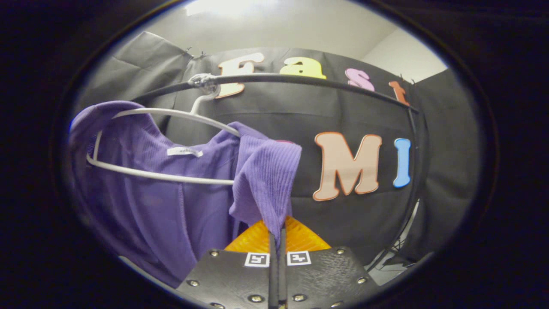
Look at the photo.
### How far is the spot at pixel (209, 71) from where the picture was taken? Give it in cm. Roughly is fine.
60 centimetres

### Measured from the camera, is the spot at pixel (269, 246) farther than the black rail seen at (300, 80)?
no

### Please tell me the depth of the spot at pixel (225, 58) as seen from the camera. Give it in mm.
615 millimetres

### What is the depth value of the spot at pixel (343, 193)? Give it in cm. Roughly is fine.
51 centimetres

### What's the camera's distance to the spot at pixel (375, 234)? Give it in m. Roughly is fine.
0.49 metres

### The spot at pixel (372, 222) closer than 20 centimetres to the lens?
no

